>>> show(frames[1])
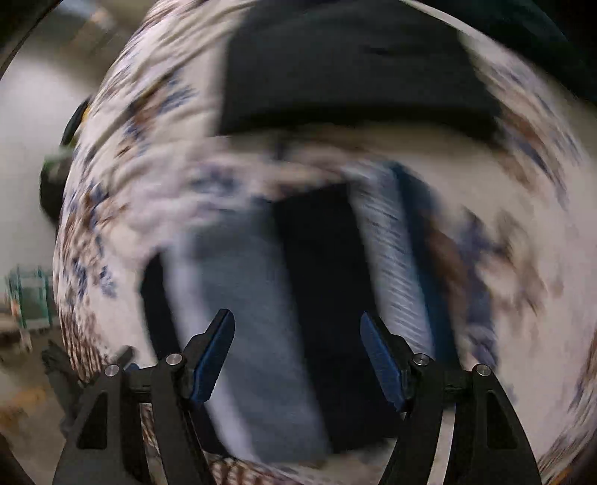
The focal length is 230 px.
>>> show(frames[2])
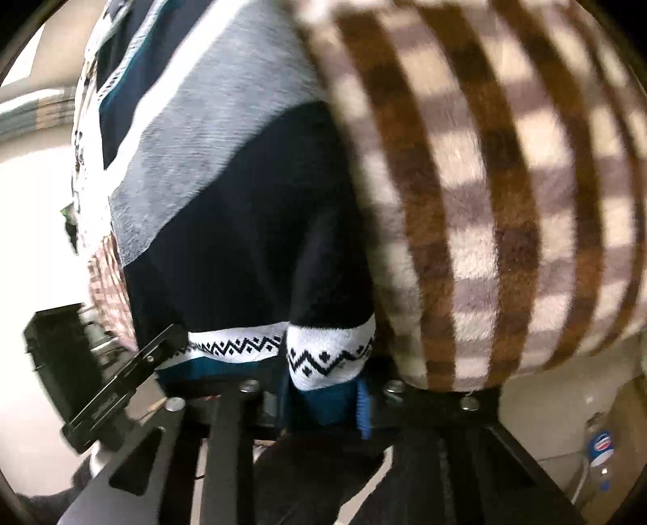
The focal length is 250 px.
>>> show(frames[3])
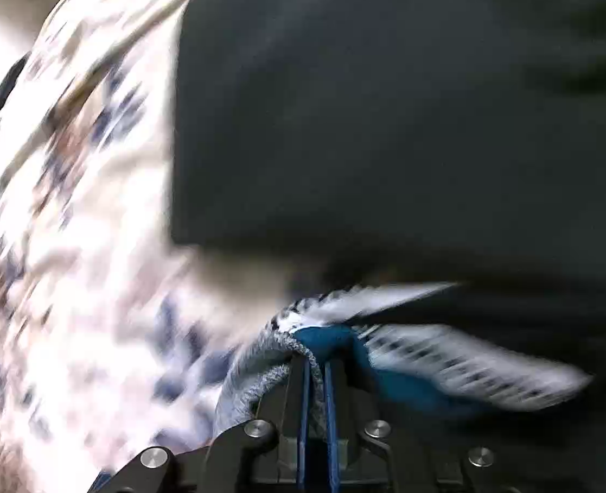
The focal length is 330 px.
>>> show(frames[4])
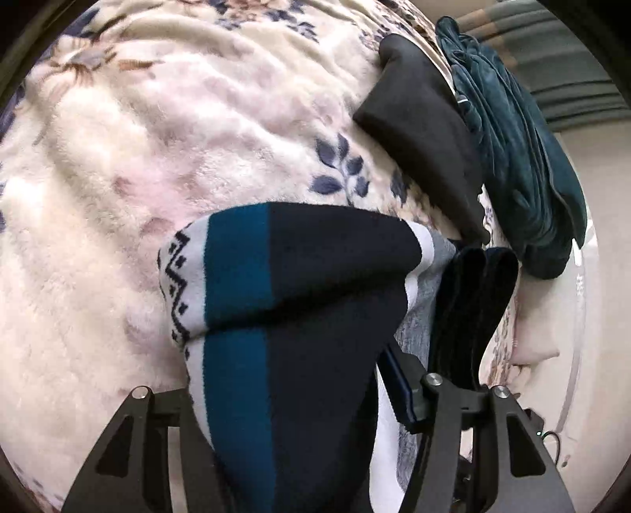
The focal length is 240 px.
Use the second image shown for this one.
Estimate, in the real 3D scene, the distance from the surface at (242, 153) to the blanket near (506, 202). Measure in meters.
I get 0.096 m.
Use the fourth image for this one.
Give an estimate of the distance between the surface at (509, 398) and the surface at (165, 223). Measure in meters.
Close to 0.176 m.
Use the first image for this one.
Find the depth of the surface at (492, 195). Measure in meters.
Around 0.157 m.
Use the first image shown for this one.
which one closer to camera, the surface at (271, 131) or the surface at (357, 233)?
That would be the surface at (357, 233).
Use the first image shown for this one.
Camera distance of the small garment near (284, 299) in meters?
It's about 0.169 m away.
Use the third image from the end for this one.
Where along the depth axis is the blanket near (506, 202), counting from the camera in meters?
Maybe 0.058 m.
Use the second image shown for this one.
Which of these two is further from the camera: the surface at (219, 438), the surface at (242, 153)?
The farther one is the surface at (242, 153).
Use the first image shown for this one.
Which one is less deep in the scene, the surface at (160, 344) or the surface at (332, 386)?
The surface at (332, 386) sits closer.
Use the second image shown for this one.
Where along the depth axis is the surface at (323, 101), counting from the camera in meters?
Somewhere near 0.073 m.
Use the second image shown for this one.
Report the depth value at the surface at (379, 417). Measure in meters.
It's roughly 0.070 m from the lens.
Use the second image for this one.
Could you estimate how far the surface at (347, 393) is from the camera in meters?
That's 0.091 m.
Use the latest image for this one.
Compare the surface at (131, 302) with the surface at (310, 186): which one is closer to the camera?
Pretty sure it's the surface at (131, 302).
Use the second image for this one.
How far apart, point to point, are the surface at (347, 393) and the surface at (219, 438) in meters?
It comes to 0.051 m.
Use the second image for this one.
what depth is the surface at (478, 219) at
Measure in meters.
Depth: 0.064 m.
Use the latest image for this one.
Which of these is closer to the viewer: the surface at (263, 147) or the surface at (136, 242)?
The surface at (136, 242), by the look of it.
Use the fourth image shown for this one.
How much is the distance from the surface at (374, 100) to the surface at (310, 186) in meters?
Looks like 0.130 m.
